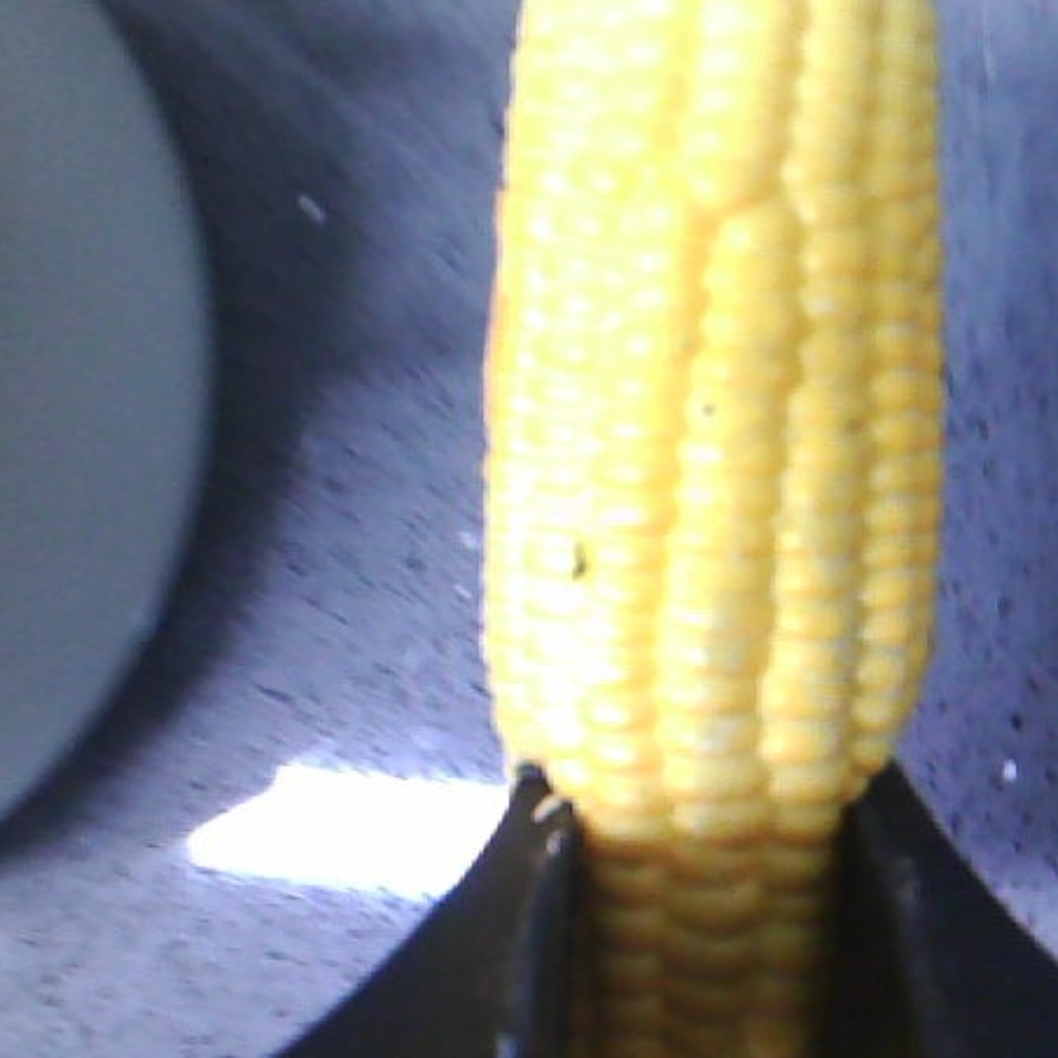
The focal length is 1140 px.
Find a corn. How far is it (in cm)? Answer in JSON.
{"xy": [713, 400], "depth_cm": 9.1}
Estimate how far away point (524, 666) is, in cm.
9.8
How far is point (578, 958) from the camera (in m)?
0.078
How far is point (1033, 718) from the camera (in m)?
0.232
